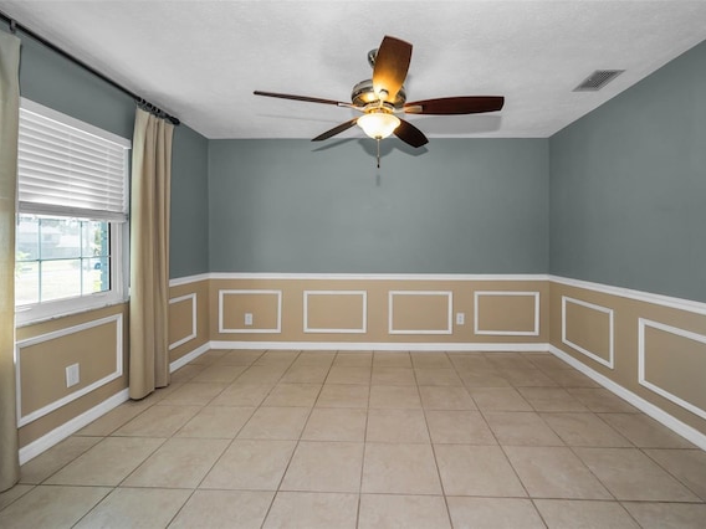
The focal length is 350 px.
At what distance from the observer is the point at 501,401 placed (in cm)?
290

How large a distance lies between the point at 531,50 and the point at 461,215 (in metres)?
2.13

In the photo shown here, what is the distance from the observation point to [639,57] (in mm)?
2336

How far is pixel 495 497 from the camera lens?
1798 millimetres

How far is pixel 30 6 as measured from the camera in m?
2.03

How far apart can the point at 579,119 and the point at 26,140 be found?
4552mm

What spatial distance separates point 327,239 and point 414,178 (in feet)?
4.26

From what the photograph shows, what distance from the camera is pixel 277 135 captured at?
14.0 ft

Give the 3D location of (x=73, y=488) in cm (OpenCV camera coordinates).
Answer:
(-150, 121, 198)

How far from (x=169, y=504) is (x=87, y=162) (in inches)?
93.0

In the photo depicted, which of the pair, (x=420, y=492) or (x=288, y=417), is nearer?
(x=420, y=492)

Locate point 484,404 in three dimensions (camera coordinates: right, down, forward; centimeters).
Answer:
(109, 116, 286)

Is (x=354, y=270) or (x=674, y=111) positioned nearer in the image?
(x=674, y=111)

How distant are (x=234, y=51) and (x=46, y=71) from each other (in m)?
1.17

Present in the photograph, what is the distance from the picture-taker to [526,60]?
7.95 ft

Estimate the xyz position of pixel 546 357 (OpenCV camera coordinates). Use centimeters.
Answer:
(227, 108, 401)

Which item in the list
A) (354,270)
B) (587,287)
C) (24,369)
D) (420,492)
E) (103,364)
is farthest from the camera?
(354,270)

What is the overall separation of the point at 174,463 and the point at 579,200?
13.6ft

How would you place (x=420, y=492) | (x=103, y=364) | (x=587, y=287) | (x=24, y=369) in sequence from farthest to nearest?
(x=587, y=287) → (x=103, y=364) → (x=24, y=369) → (x=420, y=492)

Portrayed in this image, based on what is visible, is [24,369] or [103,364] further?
[103,364]

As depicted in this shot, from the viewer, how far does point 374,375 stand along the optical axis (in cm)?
353

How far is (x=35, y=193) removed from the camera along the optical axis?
230 cm

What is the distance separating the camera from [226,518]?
1723 millimetres
